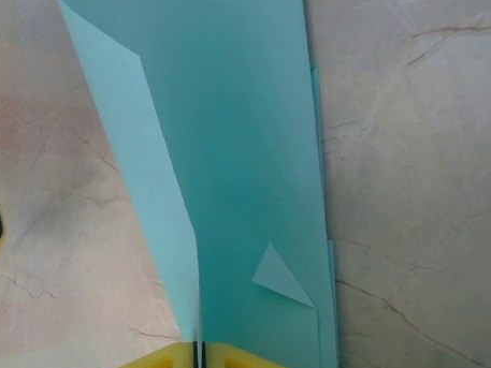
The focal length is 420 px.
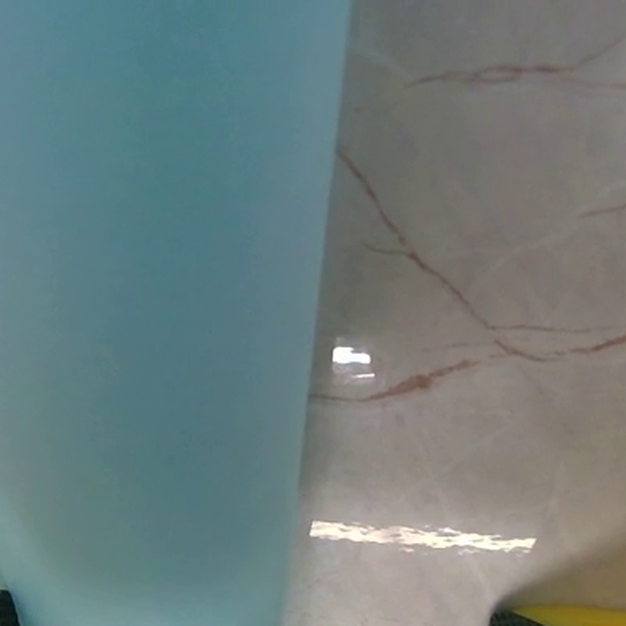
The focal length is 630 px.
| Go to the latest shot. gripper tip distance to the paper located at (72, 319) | 0.052 m |
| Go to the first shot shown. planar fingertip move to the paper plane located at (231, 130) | 0.008 m to the right / 0.042 m up |
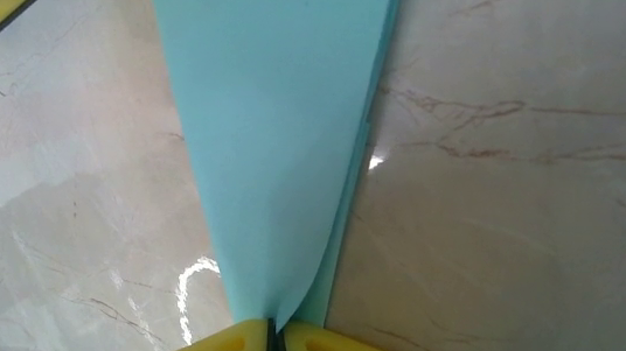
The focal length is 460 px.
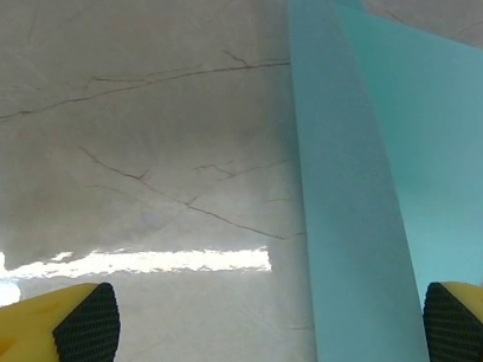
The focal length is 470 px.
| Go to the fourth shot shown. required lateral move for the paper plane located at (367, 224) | right |
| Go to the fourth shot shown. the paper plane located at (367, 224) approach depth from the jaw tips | 0.028 m |
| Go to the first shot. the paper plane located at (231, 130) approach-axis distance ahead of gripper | 0.038 m |
